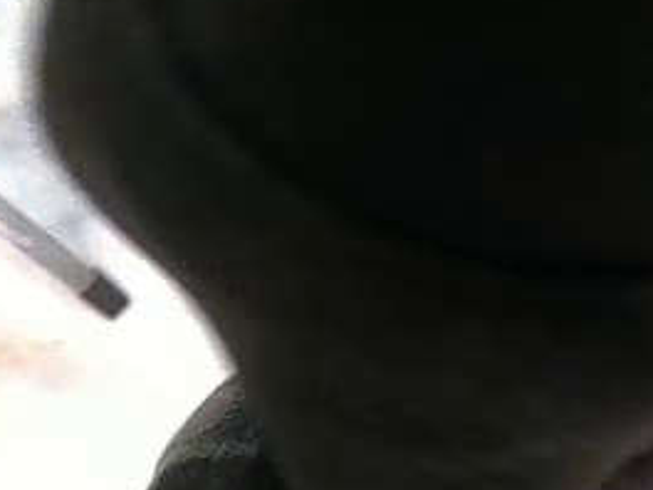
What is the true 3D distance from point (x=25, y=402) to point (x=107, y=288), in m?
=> Approx. 0.106 metres
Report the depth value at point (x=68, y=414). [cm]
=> Approx. 79.1 centimetres
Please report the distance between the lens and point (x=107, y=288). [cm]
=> Approx. 80.1 centimetres
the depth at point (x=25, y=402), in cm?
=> Approx. 80.3 centimetres
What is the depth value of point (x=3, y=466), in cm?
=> Approx. 79.0 centimetres
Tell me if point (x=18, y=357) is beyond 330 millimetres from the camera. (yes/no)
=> Yes
